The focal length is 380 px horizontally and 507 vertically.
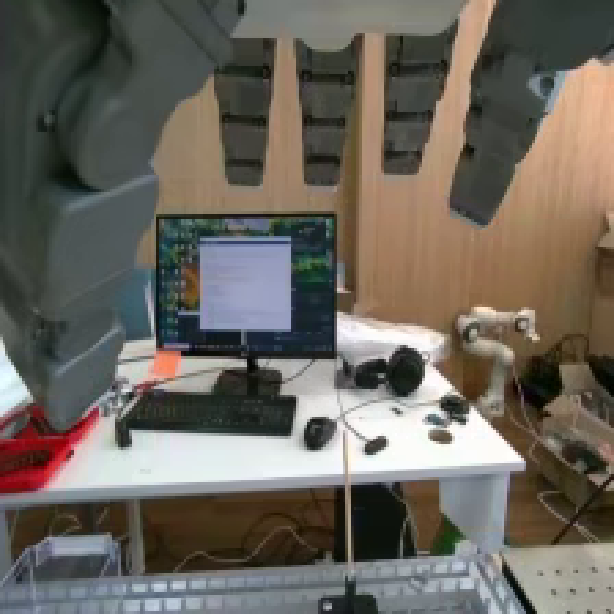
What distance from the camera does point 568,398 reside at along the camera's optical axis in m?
2.26

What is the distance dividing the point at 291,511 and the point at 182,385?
96.4cm

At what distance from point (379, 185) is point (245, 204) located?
966mm

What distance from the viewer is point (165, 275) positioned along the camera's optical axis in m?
1.13

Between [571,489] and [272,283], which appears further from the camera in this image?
[571,489]

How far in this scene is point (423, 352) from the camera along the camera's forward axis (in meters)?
1.20

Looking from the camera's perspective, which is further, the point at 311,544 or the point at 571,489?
the point at 571,489

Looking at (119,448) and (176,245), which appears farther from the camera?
(176,245)

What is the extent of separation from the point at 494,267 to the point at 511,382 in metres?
0.75

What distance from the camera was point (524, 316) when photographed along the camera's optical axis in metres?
2.62

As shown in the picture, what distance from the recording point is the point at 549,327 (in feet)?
9.68

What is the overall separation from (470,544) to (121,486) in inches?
37.15

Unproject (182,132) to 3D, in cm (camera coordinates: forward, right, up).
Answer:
(264.1, -90.9, 91.9)

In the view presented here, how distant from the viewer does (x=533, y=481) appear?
6.917 feet

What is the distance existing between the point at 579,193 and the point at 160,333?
121.51 inches

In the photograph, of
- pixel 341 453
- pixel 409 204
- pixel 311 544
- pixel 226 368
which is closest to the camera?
pixel 341 453

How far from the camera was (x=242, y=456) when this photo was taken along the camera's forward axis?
84.3 cm

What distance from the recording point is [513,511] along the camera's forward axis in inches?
75.08

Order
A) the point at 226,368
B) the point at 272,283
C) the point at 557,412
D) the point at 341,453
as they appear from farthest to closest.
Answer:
the point at 557,412 → the point at 226,368 → the point at 272,283 → the point at 341,453

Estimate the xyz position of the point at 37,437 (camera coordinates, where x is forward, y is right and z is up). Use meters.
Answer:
(0.871, -0.641, -0.232)

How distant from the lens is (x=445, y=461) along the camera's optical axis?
32.51 inches

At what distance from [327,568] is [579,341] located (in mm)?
3249

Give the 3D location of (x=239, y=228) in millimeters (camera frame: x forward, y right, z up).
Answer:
(1111, -210, 171)
